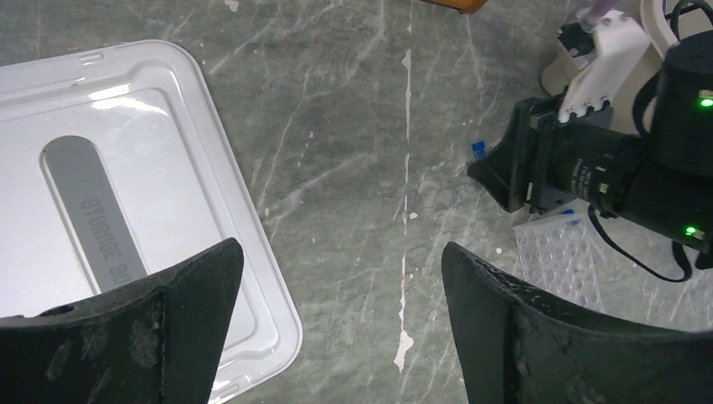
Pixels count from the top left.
- Along the line the hand is pointing, how far ahead of the fingertips does the white storage lid lie, in cm?
- 15.8 centimeters forward.
- Is the tool tip left of the white storage lid? Reply YES or NO.
- NO
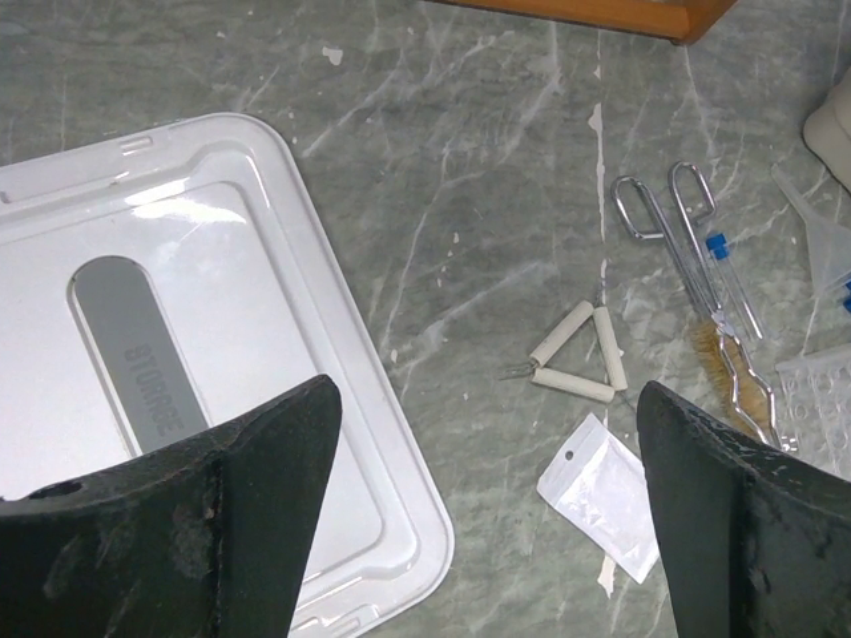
- Along the line the hand is pointing, how far ahead of the fingertips does the lid at pixel (141, 239) lie, in cm?
- 13.7 centimeters forward.
- Is the tool tip left of the lid at pixel (141, 239)? Reply YES or NO.
- NO
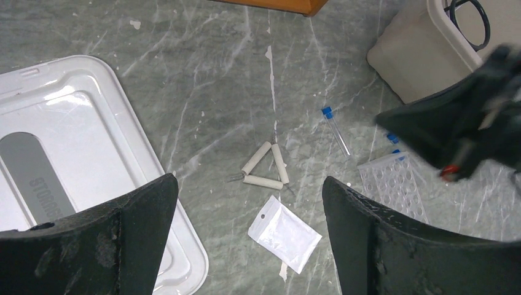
- Along the line the hand is pointing, how far ahead of the fingertips does the white storage lid at pixel (66, 106) lie, in cm?
- 12.6 centimeters forward.
- Is the tool tip left of the beige bin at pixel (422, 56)? Reply YES or NO.
- YES
